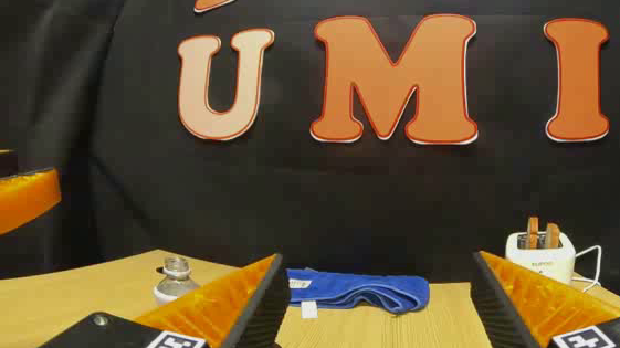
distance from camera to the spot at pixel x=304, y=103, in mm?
~785 mm.
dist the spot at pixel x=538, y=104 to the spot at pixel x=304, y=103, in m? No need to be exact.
~0.51 m.
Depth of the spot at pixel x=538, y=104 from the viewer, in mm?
~586 mm.
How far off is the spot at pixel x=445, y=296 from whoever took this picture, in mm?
~693 mm.
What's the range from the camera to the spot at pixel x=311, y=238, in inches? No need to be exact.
~32 in.
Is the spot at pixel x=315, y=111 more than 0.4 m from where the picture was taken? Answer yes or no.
Yes.
